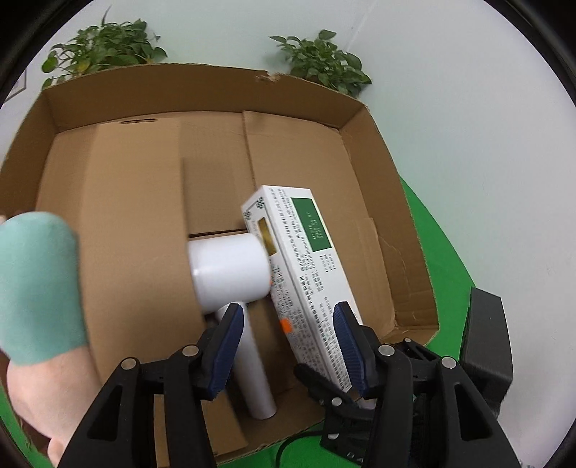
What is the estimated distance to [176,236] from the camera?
12.2cm

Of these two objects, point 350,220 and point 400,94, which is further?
point 400,94

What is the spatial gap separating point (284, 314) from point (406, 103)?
82.0 centimetres

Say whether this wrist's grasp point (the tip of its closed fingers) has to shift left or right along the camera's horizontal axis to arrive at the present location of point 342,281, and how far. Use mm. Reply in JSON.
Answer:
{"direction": "right", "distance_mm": 49}

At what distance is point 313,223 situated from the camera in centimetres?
18.9

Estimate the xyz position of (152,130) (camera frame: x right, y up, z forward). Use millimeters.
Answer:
(-103, 90, 128)

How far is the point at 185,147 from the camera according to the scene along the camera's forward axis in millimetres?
198

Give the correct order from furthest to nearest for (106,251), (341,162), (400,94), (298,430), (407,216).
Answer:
(400,94) → (341,162) → (407,216) → (298,430) → (106,251)

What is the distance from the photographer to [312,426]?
0.13m

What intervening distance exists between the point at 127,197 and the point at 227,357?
11.1cm

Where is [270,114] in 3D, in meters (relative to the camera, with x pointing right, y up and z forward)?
(-0.022, 0.181, 0.258)

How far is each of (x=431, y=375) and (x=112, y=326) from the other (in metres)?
0.15

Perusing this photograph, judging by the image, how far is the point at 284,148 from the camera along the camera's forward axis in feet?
0.84

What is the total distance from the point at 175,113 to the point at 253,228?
0.17 metres

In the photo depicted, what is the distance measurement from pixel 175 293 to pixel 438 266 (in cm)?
52.4

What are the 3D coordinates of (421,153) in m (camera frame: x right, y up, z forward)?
(0.451, 0.318, 0.591)

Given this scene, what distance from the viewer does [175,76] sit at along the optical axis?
0.15 metres

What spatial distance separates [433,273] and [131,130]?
544mm

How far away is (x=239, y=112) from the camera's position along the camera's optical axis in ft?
0.78

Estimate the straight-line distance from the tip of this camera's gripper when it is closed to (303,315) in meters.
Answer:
0.04

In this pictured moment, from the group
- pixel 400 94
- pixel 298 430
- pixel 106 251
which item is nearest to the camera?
pixel 106 251

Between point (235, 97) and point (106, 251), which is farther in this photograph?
point (235, 97)

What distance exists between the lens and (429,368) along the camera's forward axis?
0.214 feet

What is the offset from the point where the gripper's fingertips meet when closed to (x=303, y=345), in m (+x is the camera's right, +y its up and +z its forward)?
(0.013, -0.041, 0.032)

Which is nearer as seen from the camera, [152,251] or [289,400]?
[152,251]

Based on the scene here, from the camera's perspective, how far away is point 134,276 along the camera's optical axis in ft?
0.34

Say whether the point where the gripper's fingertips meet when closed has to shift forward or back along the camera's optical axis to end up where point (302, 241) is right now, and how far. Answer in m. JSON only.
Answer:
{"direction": "forward", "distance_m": 0.045}
